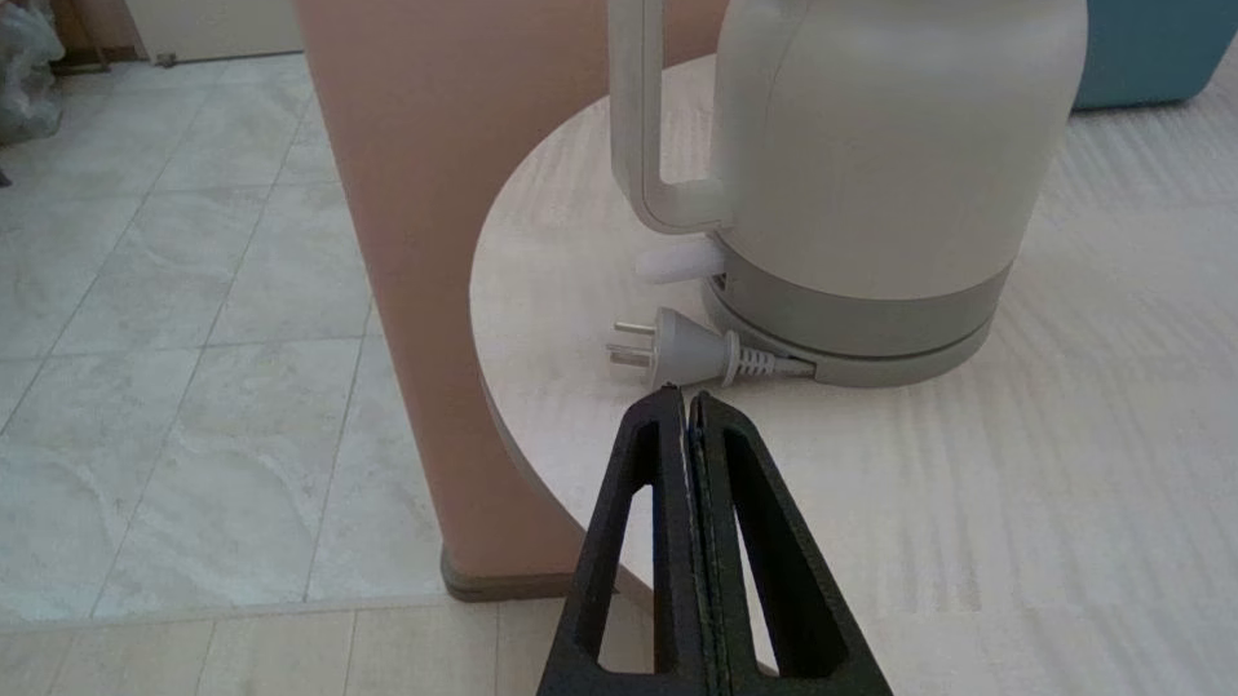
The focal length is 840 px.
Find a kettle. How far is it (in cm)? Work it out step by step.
Pixel: (894, 151)
Edges: (619, 185), (1042, 185)
Size in pixels = 1042 - 619 = 423 px
Physical size: about 16.6 cm
Distance = focal length * physical size / size in pixels = 840 * 16.6 / 423 = 33.0 cm
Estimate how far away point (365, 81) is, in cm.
67.4
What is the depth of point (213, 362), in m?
1.452
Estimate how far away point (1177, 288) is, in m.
0.424
